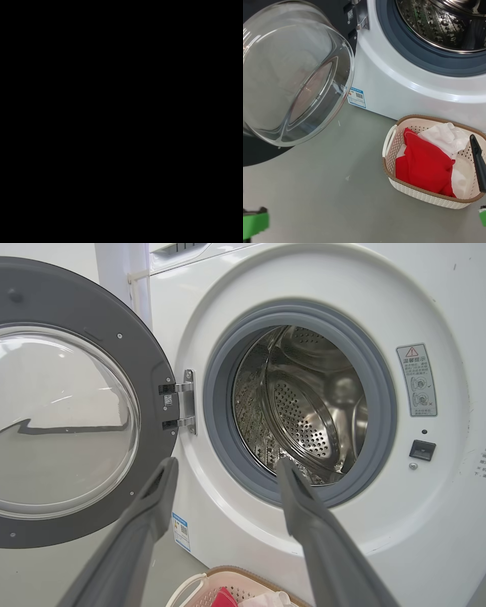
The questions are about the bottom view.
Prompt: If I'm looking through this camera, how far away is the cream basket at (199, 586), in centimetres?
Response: approximately 46.5 centimetres

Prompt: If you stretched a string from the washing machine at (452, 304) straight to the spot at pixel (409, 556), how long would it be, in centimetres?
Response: approximately 28.8 centimetres

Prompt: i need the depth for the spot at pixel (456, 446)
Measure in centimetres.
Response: approximately 27.9 centimetres

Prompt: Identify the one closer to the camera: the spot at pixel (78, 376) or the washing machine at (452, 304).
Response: the washing machine at (452, 304)

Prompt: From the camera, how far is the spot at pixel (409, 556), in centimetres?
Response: approximately 31.8 centimetres

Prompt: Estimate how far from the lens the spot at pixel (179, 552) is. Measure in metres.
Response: approximately 0.702 metres

